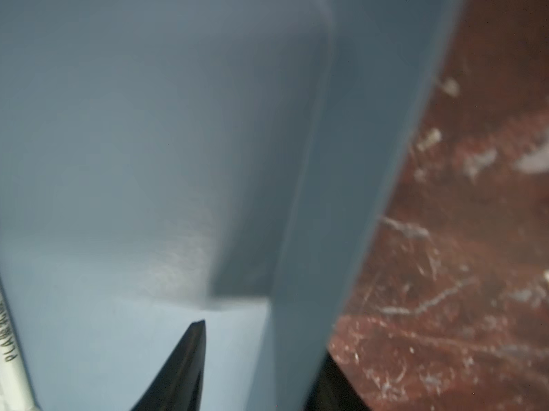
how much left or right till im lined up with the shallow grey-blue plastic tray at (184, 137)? 2.4 centimeters to the left
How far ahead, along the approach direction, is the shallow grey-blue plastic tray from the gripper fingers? 2.3 centimeters
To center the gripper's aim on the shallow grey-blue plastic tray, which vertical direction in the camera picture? Up
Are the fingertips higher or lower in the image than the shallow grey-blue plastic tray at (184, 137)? Lower
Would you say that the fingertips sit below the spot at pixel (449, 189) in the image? Yes
